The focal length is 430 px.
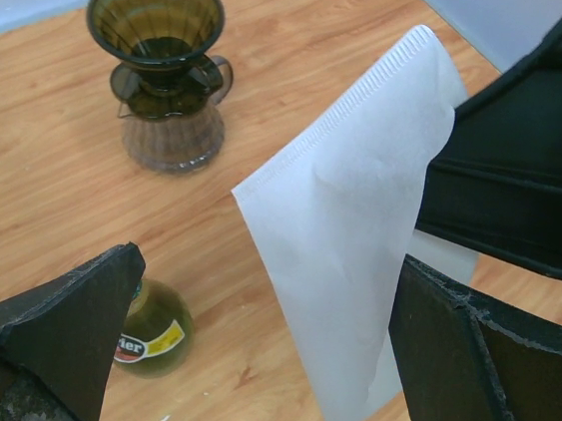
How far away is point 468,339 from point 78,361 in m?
0.09

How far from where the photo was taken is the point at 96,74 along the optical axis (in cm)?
50.4

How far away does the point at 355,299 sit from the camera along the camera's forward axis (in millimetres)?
166

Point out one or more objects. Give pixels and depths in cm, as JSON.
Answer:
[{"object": "white paper coffee filter", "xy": [347, 230], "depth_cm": 16.2}, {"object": "dripper", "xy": [156, 16], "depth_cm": 36.7}]

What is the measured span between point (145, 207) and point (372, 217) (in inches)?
13.03

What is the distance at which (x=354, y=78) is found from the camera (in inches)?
22.05

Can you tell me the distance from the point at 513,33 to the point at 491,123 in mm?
620

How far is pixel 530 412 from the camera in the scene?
0.07 meters

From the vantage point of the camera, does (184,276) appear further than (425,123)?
Yes

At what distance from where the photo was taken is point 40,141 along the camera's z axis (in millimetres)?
454

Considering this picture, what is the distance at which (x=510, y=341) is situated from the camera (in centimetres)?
7.7

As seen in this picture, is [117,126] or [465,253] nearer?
[465,253]

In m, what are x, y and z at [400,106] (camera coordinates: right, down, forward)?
(0.040, -0.035, 0.146)

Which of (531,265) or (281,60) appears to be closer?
(531,265)

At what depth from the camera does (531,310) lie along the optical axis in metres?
0.45

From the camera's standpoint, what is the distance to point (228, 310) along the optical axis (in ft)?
1.33

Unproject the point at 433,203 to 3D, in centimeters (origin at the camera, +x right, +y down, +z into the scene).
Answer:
(5.2, -0.3, 15.1)

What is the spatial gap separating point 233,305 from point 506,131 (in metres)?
0.32
